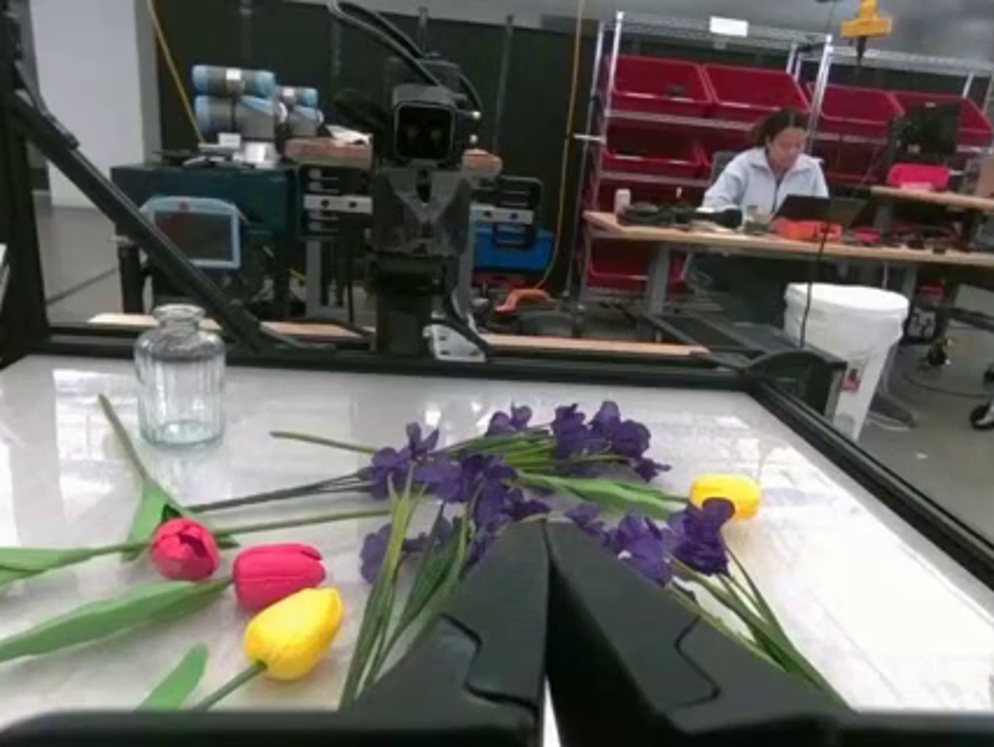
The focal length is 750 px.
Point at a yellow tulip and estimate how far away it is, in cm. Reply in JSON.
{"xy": [290, 631], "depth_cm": 32.4}
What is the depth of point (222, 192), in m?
2.613
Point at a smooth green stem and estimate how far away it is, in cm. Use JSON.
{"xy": [239, 680], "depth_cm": 31.7}
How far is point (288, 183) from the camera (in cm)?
266.1
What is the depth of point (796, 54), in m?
4.376
